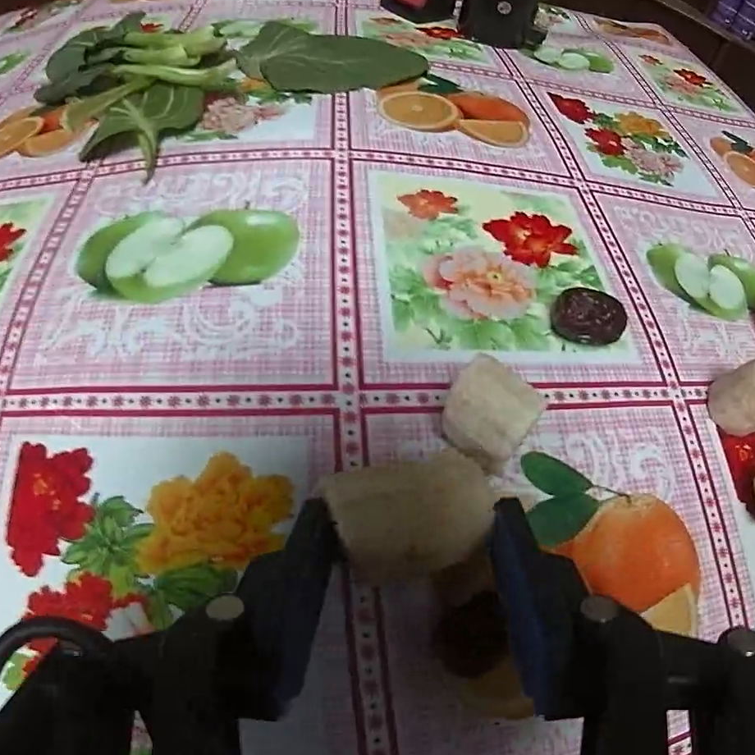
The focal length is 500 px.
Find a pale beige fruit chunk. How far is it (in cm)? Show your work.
Pixel: (408, 519)
Opposite edges: (338, 533), (494, 500)
Size in pixels = sqrt((494 - 338)^2 + (533 - 500)^2) = 159 px
Real size: about 3.6 cm
Depth = focal length * real size / size in pixels = 500 * 3.6 / 159 = 11.3 cm
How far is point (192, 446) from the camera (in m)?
0.133
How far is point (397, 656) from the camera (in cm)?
11.4
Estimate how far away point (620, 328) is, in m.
0.168
